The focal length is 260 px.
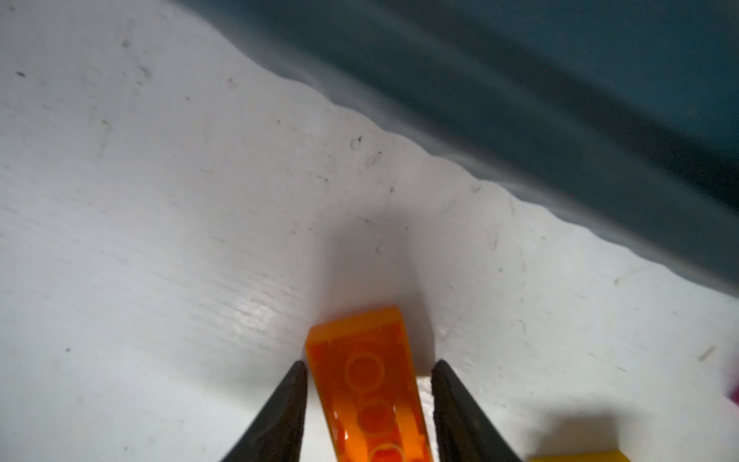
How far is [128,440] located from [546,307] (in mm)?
162

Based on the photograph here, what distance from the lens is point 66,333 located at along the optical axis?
89 millimetres

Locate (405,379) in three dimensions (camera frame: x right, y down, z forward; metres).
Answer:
(0.012, 0.046, 0.084)

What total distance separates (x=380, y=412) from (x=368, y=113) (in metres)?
0.090

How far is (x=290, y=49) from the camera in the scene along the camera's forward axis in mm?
78

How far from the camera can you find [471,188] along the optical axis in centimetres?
9.0

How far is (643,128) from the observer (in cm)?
8.6

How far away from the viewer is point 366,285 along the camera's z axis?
0.093 meters

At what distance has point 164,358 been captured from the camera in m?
0.093

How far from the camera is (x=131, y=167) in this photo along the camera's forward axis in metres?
0.083

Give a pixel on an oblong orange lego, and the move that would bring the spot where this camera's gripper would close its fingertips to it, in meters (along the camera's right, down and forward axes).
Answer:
(368, 379), offset (0.001, -0.005, -0.012)

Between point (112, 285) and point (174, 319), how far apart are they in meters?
0.022

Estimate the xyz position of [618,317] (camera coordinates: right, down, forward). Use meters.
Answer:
(0.096, 0.033, 0.099)

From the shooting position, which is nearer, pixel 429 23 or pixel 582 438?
pixel 429 23

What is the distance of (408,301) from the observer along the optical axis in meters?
0.095

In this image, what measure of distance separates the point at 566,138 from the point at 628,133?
0.021 m

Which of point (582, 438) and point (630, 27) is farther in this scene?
point (582, 438)

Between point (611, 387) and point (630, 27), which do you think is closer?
point (630, 27)
